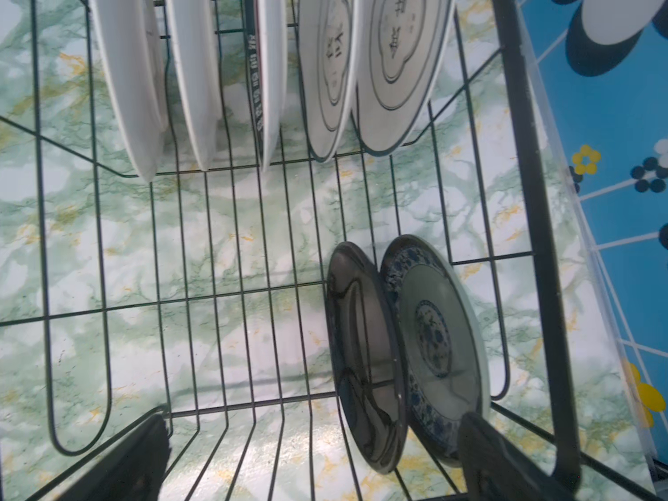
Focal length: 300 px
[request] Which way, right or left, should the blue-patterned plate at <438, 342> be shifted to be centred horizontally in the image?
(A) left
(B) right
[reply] (A)
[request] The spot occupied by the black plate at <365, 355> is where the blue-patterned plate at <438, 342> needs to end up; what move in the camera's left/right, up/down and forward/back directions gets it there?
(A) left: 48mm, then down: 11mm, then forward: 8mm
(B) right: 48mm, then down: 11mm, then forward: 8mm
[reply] (A)
